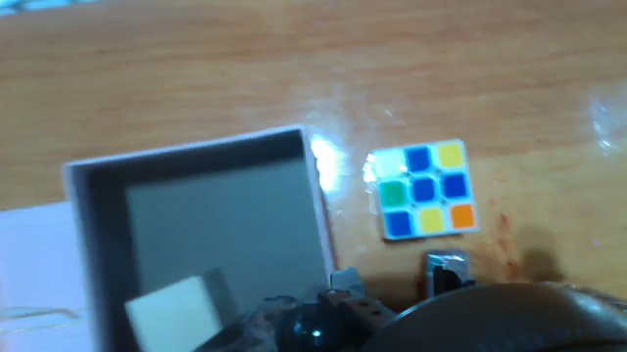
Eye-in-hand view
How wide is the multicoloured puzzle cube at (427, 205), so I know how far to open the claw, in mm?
About 55 mm across.

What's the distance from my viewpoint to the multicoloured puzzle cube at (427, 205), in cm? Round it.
I'd say 27 cm.

